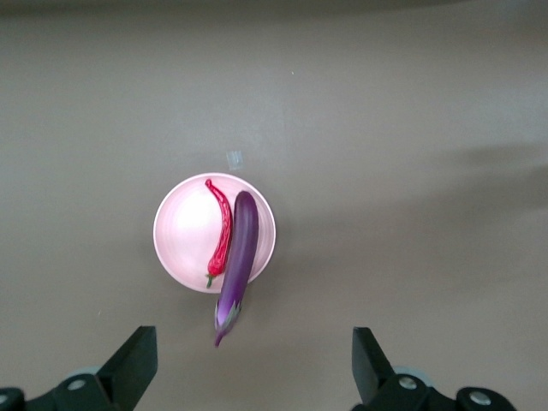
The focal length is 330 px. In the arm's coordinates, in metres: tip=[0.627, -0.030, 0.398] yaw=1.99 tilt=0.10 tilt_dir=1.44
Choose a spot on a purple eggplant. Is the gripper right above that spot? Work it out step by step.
Purple eggplant: at (246, 214)
Going straight down, the gripper lands at: (250, 217)
Error right in the image ≈ -0.006 m
Error up in the image ≈ 0.005 m
Image right, in the arm's axes = (cos(yaw), sin(yaw)) = (cos(1.99), sin(1.99)) = (-0.407, 0.913)
Image up, in the arm's axes = (-sin(yaw), cos(yaw)) = (-0.913, -0.407)
Move = error right × image right + error up × image up = -0.006 × (-0.407, 0.913) + 0.005 × (-0.913, -0.407) = (-0.002, -0.008) m
New position = tip + move = (0.627, -0.030) + (-0.002, -0.008) = (0.625, -0.038) m
Distance to move = √((-0.002)² + (-0.008)²) = 0.008 m
Lined up (within 0.02 m)? 0.008 < 0.02, so yes
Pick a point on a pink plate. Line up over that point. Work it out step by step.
Pink plate: at (189, 220)
Going straight down, the gripper lands at: (250, 217)
Error right in the image ≈ -0.101 m
Error up in the image ≈ -0.009 m
Image right, in the arm's axes = (cos(yaw), sin(yaw)) = (cos(1.99), sin(1.99)) = (-0.407, 0.913)
Image up, in the arm's axes = (-sin(yaw), cos(yaw)) = (-0.913, -0.407)
Move = error right × image right + error up × image up = -0.101 × (-0.407, 0.913) + (-0.009) × (-0.913, -0.407) = (0.049, -0.089) m
New position = tip + move = (0.627, -0.030) + (0.049, -0.089) = (0.676, -0.119) m
Distance to move = √(0.049² + (-0.089)²) = 0.102 m
Lined up to begin with (within 0.02 m)? 0.102 ≥ 0.02, so no
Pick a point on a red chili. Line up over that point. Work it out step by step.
Red chili: at (217, 263)
Going straight down, the gripper lands at: (250, 217)
Error right in the image ≈ -0.056 m
Error up in the image ≈ -0.078 m
Image right, in the arm's axes = (cos(yaw), sin(yaw)) = (cos(1.99), sin(1.99)) = (-0.407, 0.913)
Image up, in the arm's axes = (-sin(yaw), cos(yaw)) = (-0.913, -0.407)
Move = error right × image right + error up × image up = -0.056 × (-0.407, 0.913) + (-0.078) × (-0.913, -0.407) = (0.094, -0.019) m
New position = tip + move = (0.627, -0.030) + (0.094, -0.019) = (0.721, -0.049) m
Distance to move = √(0.094² + (-0.019)²) = 0.096 m
Lined up to begin with (within 0.02 m)? 0.096 ≥ 0.02, so no
